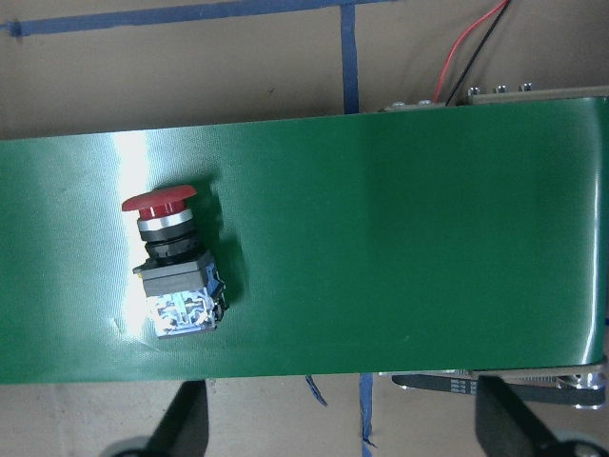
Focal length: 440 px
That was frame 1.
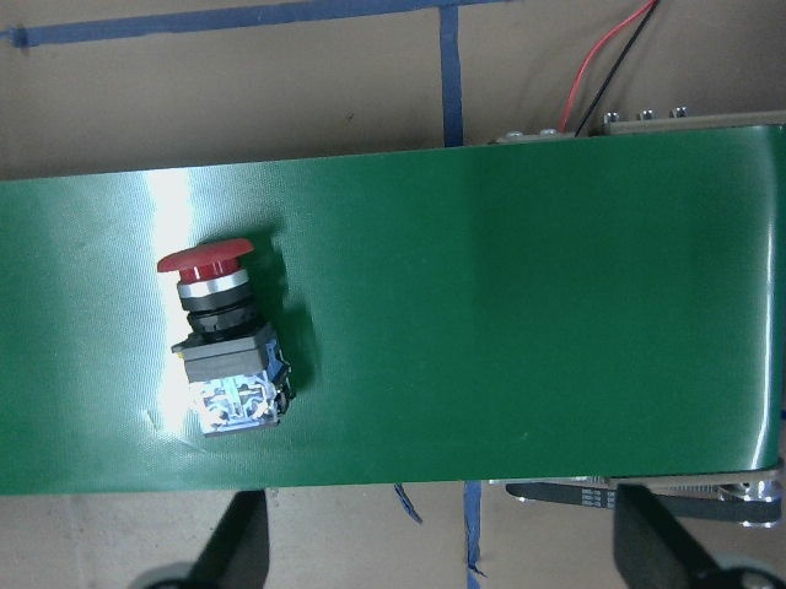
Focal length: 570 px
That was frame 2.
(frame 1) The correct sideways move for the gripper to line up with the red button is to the left.
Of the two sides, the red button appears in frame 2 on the left.
